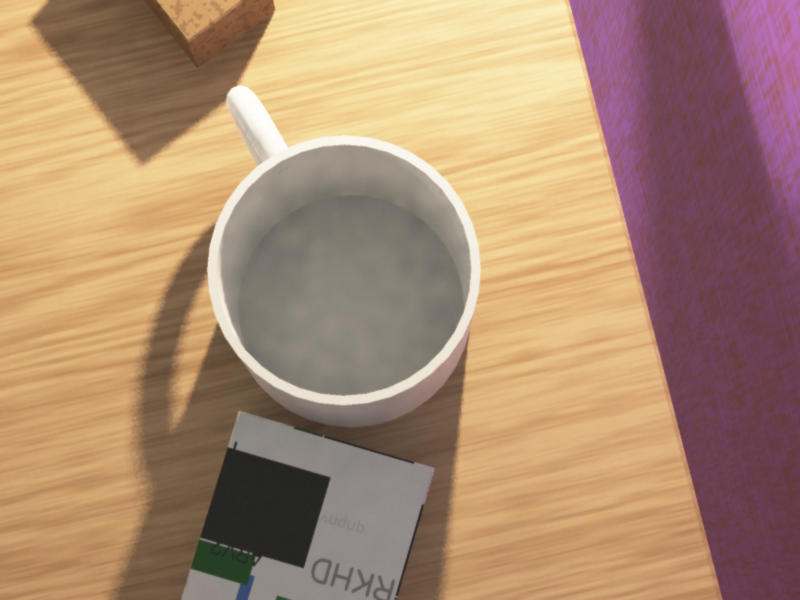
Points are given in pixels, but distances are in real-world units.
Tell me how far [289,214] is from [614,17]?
0.356m

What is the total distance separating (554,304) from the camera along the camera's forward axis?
73.6 centimetres

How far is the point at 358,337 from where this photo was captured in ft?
2.397

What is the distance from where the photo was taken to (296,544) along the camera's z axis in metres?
0.695

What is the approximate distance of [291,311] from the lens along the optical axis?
732mm

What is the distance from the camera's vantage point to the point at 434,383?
2.264 ft

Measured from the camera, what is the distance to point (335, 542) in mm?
695

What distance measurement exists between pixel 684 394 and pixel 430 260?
0.392m

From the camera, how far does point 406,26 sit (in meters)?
0.753

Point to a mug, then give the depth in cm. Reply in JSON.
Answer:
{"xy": [342, 273], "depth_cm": 73.4}

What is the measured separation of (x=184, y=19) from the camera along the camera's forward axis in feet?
2.347

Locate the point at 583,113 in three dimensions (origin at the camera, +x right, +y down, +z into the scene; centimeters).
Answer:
(7.1, -7.2, 74.7)

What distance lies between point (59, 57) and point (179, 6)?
0.207ft

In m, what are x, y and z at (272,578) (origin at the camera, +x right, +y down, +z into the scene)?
(-0.045, 0.099, 0.693)

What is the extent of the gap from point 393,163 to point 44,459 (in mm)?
179
